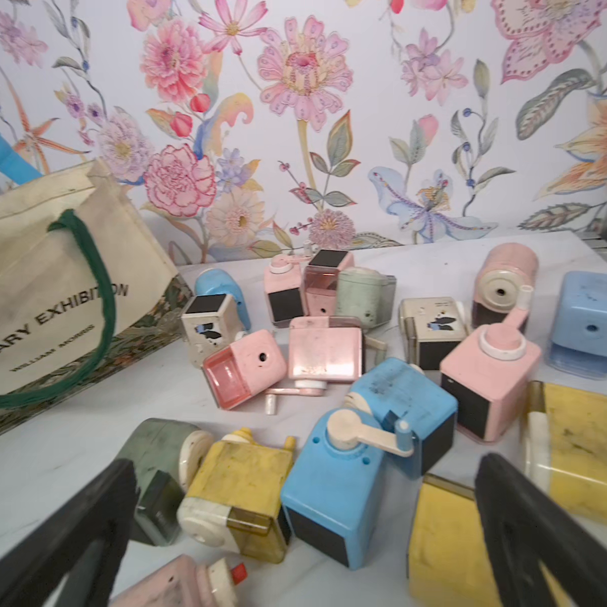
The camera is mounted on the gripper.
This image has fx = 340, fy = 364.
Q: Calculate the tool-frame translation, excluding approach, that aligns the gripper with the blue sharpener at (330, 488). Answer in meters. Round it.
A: Move 0.02 meters right and 0.13 meters down.
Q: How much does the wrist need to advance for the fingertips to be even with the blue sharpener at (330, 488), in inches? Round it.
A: Looks like 3 inches.
